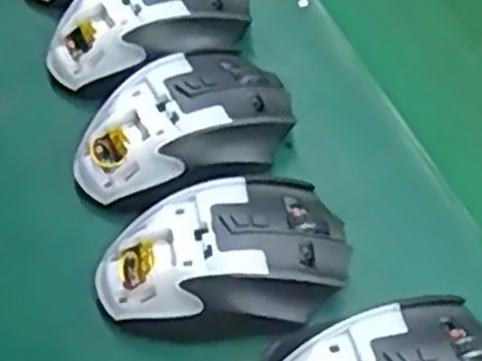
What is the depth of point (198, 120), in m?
0.403
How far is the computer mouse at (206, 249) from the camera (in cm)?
38.4
